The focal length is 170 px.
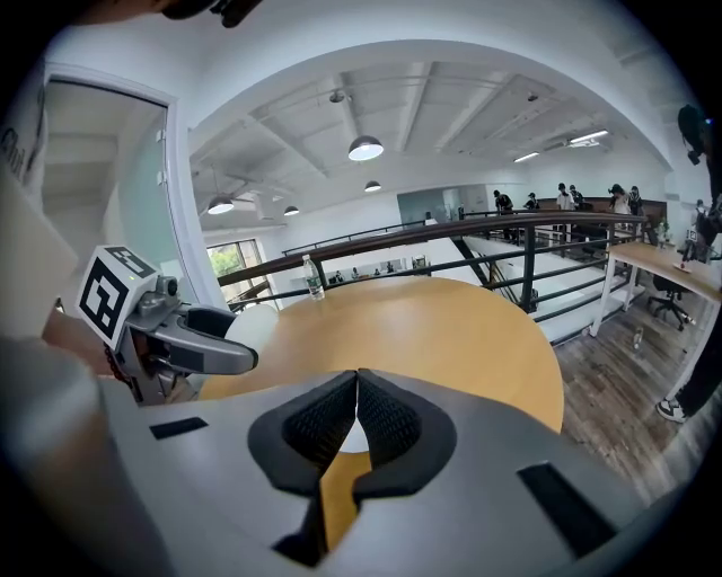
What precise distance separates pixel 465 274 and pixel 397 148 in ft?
15.354

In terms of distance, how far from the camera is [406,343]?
401mm

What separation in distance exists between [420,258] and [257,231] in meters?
5.821

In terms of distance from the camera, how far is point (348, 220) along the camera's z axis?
19.867ft

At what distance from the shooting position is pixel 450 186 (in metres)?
5.427

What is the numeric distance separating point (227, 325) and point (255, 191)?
4.438 metres

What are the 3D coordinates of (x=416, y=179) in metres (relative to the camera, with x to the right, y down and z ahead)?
(1.998, -3.750, 5.455)

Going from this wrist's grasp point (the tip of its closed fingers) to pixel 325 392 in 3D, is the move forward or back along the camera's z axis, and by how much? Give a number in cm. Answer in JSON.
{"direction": "back", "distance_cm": 3.1}

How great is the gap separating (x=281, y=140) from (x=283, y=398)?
4.514 meters

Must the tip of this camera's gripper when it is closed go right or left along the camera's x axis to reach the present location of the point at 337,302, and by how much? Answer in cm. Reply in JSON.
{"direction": "left", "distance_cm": 9.8}

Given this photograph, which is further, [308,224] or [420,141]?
[308,224]

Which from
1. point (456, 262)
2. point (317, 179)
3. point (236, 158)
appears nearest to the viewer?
point (456, 262)

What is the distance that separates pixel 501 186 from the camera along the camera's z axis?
5.124 meters

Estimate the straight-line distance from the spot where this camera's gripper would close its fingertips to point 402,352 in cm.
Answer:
30.8

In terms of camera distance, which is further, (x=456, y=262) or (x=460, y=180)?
(x=460, y=180)

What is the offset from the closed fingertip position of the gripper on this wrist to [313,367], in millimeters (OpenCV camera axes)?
(-111, 155, 276)

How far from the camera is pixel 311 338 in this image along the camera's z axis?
0.511 metres

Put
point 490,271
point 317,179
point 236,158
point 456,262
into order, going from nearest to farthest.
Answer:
point 456,262 → point 236,158 → point 490,271 → point 317,179

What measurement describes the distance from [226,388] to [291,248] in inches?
268.93

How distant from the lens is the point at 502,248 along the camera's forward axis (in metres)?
3.649

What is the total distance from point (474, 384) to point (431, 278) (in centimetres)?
58.1

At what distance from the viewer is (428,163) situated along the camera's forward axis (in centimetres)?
518.8

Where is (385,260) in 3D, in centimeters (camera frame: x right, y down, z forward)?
(82.6, -78.1, 586.8)

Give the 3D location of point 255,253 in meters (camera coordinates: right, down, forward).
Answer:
(-3.954, -1.129, 5.713)

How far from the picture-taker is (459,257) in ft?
11.658

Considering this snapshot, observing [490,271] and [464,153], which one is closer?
[490,271]

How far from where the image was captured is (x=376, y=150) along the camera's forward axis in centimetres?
207.3
